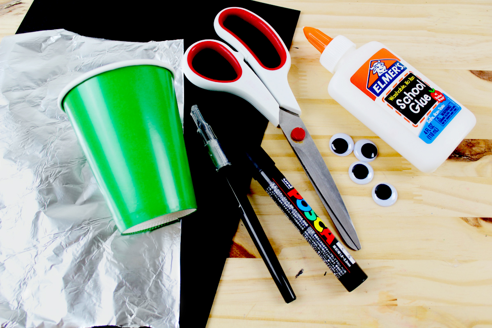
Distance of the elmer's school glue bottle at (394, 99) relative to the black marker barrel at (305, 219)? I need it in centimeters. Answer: It comes to 11.1 cm.
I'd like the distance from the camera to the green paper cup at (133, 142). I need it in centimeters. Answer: The depth is 23.8 cm.
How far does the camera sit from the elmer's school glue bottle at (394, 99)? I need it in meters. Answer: I'd estimate 0.271 m.
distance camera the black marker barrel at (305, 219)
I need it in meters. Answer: I'd estimate 0.265 m.
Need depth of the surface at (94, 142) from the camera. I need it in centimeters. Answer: Approximately 24.2 cm.
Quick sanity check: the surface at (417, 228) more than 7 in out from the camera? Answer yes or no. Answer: Yes
